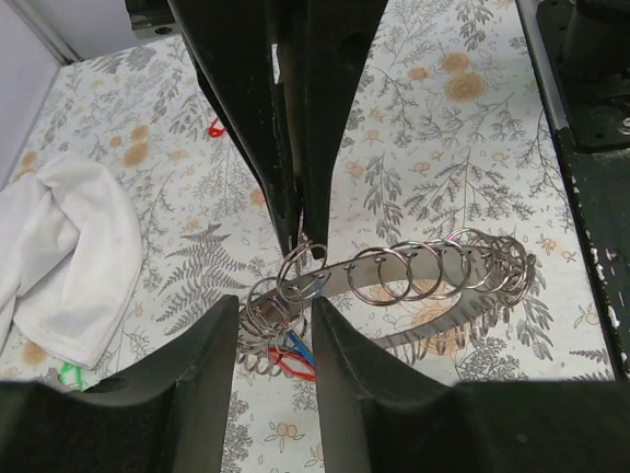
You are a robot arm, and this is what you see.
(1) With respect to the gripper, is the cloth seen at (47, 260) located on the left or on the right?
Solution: Left.
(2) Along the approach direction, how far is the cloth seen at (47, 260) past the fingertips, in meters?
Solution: 0.218 m.
